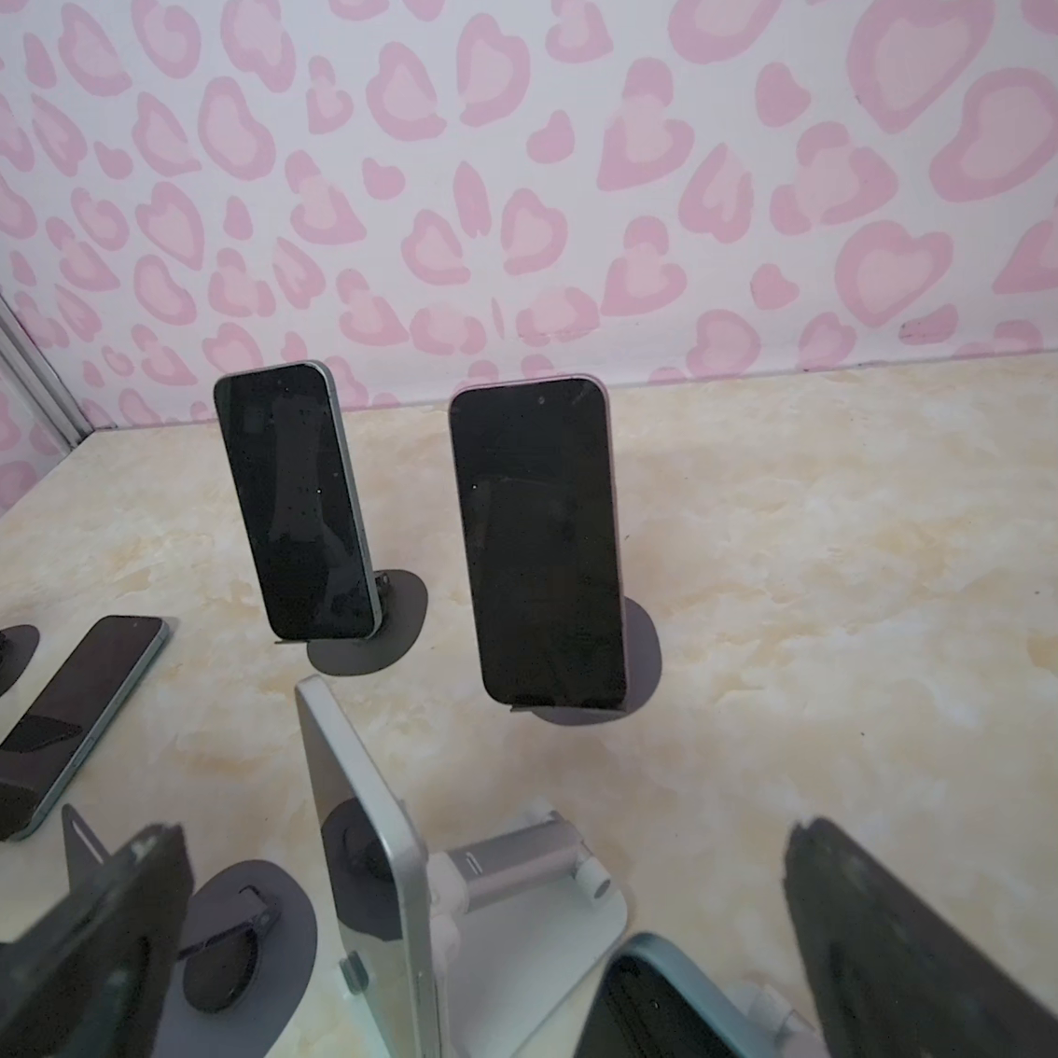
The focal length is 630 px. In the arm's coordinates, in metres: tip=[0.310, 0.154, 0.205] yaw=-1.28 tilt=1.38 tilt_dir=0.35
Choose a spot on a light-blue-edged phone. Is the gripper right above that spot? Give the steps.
Light-blue-edged phone: pixel (664, 1013)
Going straight down, the gripper lands at: (569, 1021)
Error right in the picture ≈ 0.022 m
Error up in the picture ≈ -0.004 m
Picture right, in the arm's axes = (cos(yaw), sin(yaw)) = (cos(-1.28), sin(-1.28)) = (0.287, -0.958)
Picture up, in the arm's axes = (-sin(yaw), cos(yaw)) = (0.958, 0.287)
Move = error right * picture right + error up * picture up = 0.022 * (0.287, -0.958) + (-0.004) * (0.958, 0.287) = (0.002, -0.022) m
Goal = tip + move = (0.310, 0.154) + (0.002, -0.022) = (0.312, 0.132) m
Length of the move = sqrt(0.002^2 + (-0.022)^2) = 0.022 m
Lined up (within 0.02 m)? 0.022 >= 0.02, so no
